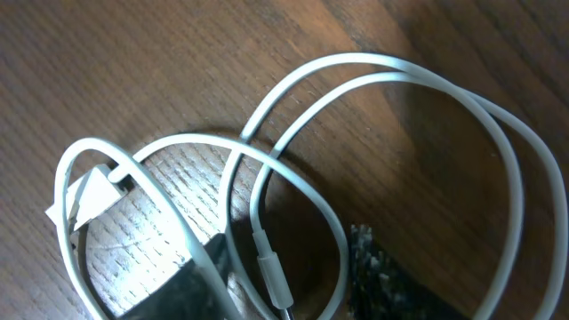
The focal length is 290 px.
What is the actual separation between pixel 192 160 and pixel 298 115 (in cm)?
4.0

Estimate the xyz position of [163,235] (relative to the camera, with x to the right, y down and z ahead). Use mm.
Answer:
(-42, 27, 102)

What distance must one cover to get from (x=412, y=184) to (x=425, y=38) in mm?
49

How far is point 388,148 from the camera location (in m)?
0.097

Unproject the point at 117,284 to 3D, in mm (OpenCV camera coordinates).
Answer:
(-59, 45, 104)

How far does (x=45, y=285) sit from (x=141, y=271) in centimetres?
3.7

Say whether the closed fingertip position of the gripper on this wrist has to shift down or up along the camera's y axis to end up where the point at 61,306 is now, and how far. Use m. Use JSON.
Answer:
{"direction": "down", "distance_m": 0.020}

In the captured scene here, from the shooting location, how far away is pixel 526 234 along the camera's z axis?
95 millimetres

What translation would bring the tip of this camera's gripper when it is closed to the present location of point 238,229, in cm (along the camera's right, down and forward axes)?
(-1.5, -1.0, 0.6)

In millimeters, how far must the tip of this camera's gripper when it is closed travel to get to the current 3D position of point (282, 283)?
8

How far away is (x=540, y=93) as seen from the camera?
0.307ft

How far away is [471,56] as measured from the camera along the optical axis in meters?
0.095

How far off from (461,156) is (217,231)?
0.087 metres

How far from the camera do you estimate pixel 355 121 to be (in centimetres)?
9.7

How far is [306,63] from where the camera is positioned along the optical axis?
0.097m

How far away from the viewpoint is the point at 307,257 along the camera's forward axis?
99 mm

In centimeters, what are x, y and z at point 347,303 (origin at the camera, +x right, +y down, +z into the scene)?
(2.3, 5.0, 9.9)

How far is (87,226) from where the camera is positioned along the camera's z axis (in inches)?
4.09

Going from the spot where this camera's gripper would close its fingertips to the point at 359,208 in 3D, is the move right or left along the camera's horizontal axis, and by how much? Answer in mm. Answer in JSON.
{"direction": "right", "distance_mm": 27}

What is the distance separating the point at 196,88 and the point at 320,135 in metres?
0.046

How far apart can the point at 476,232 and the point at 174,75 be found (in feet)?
0.381

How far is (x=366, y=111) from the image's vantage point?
97 millimetres
